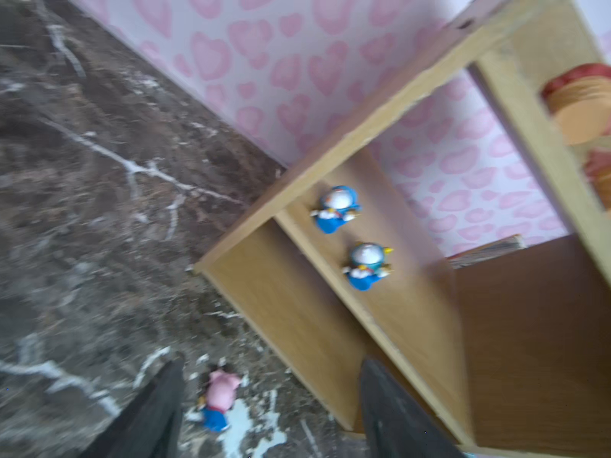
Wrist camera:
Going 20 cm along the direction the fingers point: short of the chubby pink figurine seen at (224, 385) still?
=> Nope
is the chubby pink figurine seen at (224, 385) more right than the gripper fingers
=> Nope
